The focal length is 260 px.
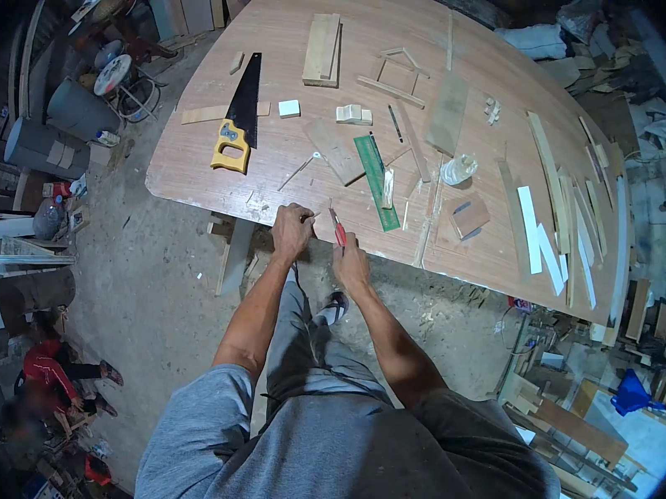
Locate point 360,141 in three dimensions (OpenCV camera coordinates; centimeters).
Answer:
(6.9, -27.6, 61.3)

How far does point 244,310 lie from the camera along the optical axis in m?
0.39

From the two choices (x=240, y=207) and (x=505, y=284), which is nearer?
(x=240, y=207)

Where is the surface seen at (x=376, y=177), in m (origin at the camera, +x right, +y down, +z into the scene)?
(0.108, -0.179, 0.616)

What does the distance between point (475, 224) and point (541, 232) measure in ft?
1.02

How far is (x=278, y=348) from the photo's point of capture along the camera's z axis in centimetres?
72.7

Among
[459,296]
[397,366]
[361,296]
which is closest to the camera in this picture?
[397,366]

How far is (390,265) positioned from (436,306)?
412 millimetres

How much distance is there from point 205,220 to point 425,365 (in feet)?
4.34

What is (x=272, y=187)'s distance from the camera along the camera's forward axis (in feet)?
1.96

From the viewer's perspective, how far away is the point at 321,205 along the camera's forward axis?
0.60m

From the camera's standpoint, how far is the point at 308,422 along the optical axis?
29.7 cm

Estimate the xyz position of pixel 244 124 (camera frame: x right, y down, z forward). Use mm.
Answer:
(-232, -327, 583)

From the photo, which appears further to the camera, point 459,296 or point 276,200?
point 459,296

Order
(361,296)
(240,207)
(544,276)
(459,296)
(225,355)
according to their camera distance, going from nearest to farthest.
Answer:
(225,355)
(361,296)
(240,207)
(544,276)
(459,296)

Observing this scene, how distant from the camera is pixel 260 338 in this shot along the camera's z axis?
1.229 ft

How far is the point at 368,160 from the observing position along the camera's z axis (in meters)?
0.61

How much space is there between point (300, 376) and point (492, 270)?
62.4 cm

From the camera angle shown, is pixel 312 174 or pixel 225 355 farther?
pixel 312 174

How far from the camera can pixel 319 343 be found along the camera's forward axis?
1090 millimetres

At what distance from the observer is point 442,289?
4.727ft

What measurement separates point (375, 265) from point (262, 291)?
1.00 metres

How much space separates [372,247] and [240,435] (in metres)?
0.49
